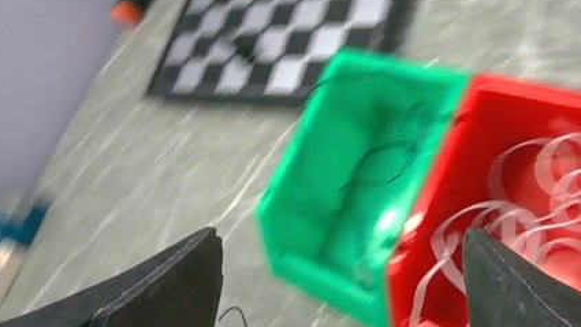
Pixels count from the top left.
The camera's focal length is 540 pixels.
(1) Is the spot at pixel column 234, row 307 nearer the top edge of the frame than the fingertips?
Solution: no
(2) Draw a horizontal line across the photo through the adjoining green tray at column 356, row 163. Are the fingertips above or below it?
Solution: below
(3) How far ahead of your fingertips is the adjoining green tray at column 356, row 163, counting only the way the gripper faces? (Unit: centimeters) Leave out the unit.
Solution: 21.8
